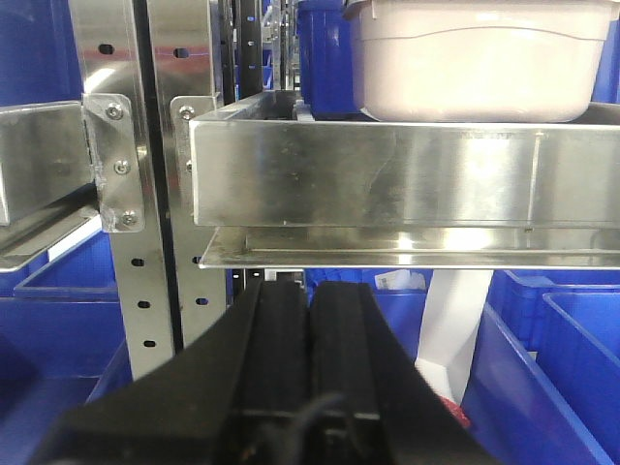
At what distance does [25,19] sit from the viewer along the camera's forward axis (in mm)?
544

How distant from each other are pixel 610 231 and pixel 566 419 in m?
0.478

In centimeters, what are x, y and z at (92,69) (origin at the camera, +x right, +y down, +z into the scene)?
(-15.6, -10.8, 36.7)

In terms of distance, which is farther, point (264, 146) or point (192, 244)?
point (192, 244)

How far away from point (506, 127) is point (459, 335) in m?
0.827

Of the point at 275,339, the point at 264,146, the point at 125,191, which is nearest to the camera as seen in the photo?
the point at 275,339

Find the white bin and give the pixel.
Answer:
[475, 57]

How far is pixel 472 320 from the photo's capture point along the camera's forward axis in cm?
99.4

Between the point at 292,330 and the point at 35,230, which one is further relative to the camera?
the point at 35,230

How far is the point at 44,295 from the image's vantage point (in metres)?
1.161

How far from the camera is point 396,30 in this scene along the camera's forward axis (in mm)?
344

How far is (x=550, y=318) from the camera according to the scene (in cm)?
99.5

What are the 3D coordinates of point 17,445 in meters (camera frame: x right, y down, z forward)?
(-0.547, 0.457, 0.940)

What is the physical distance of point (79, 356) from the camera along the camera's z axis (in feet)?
4.075

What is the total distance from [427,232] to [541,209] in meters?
0.072

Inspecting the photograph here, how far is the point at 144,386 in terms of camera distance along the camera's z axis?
0.226 ft

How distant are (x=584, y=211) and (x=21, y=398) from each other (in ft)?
4.317

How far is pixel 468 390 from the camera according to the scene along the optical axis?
103.5 cm
